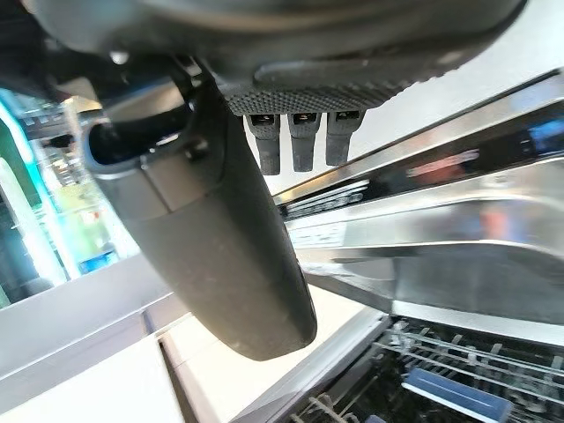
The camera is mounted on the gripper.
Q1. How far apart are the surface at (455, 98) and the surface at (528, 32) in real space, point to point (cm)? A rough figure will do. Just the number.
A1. 4

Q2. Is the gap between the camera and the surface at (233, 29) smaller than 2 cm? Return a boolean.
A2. false

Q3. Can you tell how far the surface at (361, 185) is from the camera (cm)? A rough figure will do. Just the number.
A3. 23

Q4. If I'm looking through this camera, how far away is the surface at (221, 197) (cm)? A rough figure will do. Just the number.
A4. 6

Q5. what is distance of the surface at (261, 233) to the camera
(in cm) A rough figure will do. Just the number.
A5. 8

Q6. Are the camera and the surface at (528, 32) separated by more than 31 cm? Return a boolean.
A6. false

